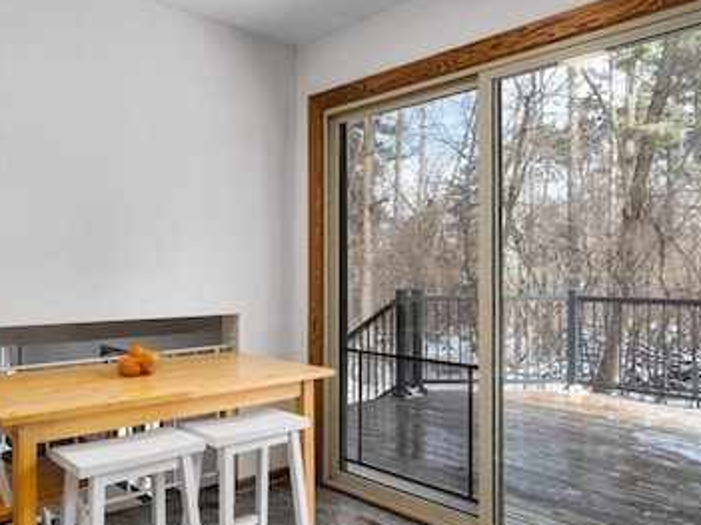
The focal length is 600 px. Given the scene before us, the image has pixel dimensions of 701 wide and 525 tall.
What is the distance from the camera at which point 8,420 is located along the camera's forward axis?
163cm

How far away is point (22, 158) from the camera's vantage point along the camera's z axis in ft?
8.09

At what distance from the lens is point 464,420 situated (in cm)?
311

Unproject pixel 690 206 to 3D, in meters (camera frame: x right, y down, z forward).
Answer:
(1.19, -0.20, 2.46)

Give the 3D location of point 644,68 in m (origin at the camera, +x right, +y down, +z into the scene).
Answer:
(1.08, -0.73, 2.56)

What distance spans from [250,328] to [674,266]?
205 centimetres

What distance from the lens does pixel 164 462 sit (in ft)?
6.34

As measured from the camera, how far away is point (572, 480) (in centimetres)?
277

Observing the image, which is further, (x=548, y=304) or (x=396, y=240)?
(x=396, y=240)

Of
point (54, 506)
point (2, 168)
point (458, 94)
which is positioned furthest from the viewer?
point (458, 94)

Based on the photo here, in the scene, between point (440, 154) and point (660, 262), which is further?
point (440, 154)

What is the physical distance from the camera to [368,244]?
11.5 feet

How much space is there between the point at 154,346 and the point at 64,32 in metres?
1.78

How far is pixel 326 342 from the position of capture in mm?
3555

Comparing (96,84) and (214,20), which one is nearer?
(96,84)

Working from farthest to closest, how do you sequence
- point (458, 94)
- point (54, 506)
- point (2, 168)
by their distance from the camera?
point (458, 94)
point (2, 168)
point (54, 506)

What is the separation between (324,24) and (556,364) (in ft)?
7.02

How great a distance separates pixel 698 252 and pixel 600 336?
0.47 meters

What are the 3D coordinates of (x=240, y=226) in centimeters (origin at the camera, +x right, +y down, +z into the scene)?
(-65, -21, 343)

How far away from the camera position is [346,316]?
3580mm

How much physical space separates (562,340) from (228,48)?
228 centimetres

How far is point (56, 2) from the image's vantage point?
2586 mm

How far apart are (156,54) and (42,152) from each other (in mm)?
834
